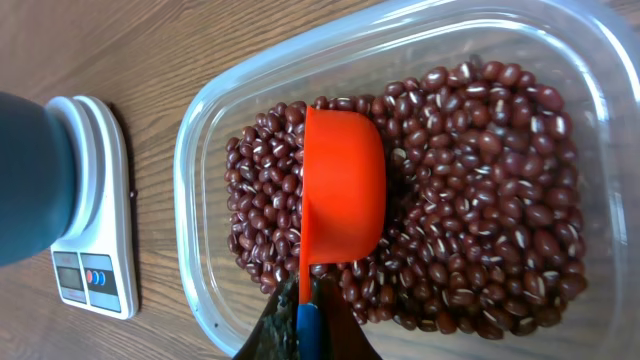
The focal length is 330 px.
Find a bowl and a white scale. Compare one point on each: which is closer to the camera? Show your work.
Bowl: pixel (565, 38), depth ≈ 12.6 cm
White scale: pixel (92, 251), depth ≈ 31.2 cm
Compare the depths: 12.6 < 31.2
Answer: bowl
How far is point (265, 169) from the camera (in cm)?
14.4
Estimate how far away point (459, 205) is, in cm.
11.3
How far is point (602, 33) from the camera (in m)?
0.120
